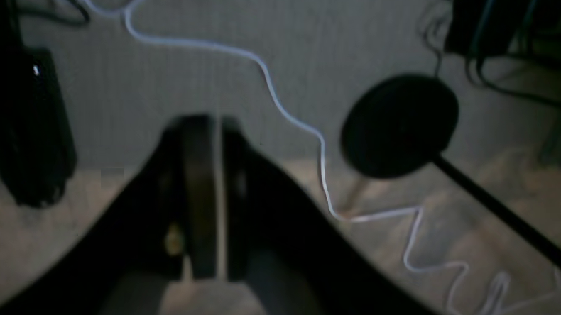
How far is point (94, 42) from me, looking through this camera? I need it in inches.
19.6 inches.

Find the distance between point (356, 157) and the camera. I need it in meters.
0.735 meters.

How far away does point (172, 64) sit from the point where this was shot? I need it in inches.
21.6 inches.

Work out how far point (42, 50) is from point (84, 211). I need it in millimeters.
288 millimeters.

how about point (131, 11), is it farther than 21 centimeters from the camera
Yes.

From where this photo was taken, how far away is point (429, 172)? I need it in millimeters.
808 millimeters.

